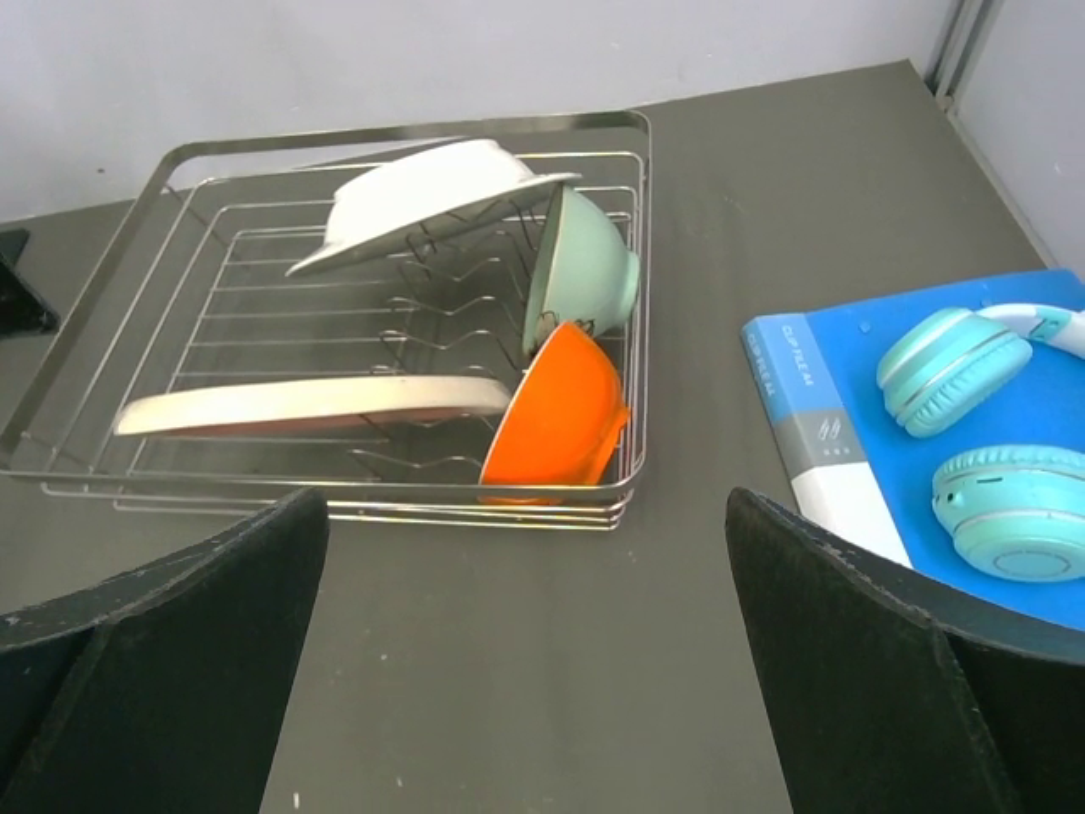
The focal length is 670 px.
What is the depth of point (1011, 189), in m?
0.585
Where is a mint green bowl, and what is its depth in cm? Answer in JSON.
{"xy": [585, 278], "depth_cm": 40.6}
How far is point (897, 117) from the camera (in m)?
0.604
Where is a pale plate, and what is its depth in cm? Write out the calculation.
Location: (317, 407)
Endpoints: (118, 419), (505, 389)
Apparent size = sqrt((505 - 118)**2 + (419 - 389)**2) = 388 px
Real size ~ 18.8 cm
Distance = focal length * real size / apparent size = 670 * 18.8 / 388 = 32.5 cm
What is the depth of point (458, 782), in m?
0.374
